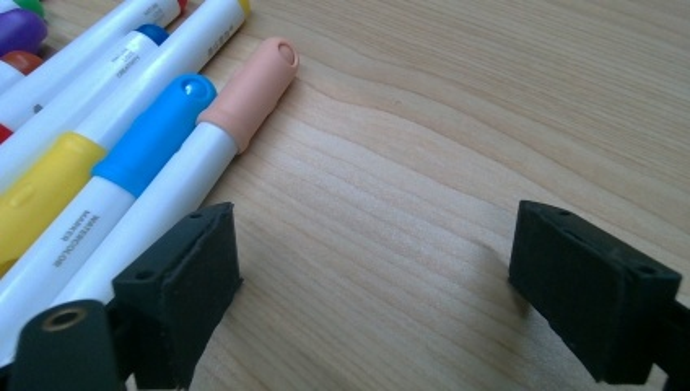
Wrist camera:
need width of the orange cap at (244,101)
Close to 1.6 centimetres.
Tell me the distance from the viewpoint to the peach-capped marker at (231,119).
I'd say 10.8 centimetres.
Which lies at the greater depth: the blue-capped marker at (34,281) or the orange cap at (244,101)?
The orange cap is deeper.
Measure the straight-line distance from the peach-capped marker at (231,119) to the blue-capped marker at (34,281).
approx 6.2 centimetres
